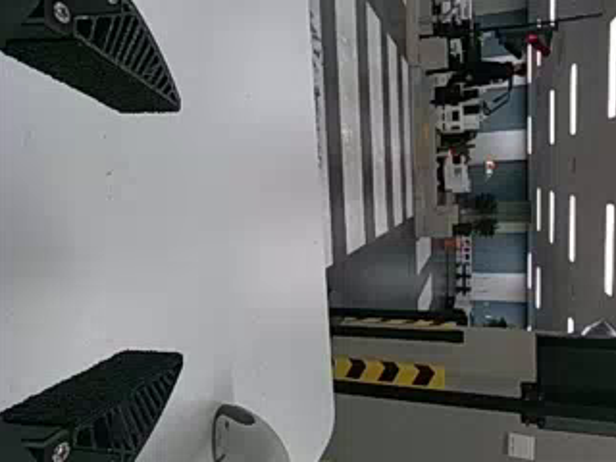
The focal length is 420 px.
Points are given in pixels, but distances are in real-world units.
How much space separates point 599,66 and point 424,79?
103.06 inches

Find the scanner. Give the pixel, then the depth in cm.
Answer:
(249,439), 35.1 cm

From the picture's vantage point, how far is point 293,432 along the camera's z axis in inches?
21.42

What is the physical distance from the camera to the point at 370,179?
3.939 meters

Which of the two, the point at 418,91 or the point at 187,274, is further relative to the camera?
the point at 418,91

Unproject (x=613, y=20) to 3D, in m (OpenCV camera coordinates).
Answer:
(3.949, -2.736, 5.105)

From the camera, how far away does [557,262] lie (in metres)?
9.013

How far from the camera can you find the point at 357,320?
3137 millimetres

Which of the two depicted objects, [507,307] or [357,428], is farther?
[507,307]

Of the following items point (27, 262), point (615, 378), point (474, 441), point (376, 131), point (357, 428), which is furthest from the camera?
point (376, 131)

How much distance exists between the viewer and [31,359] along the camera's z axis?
239 millimetres

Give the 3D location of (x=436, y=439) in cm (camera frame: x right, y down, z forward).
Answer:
(69.3, 113.2, 221.5)

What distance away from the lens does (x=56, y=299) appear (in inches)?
9.94

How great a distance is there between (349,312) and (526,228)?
11871 mm

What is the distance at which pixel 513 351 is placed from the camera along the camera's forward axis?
241.8 cm

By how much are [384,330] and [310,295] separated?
181.2cm

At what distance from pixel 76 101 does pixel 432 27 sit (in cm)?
695.2

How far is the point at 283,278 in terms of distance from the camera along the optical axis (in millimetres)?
526
